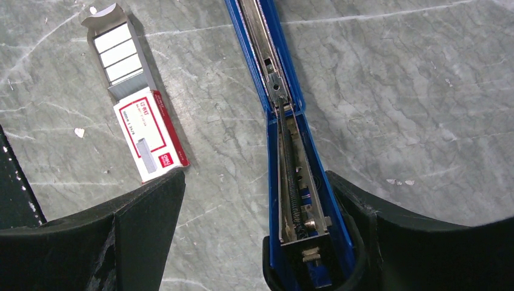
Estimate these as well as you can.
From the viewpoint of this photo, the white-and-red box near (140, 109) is twenty-one centimetres away.
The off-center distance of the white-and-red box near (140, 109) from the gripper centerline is nine centimetres left.
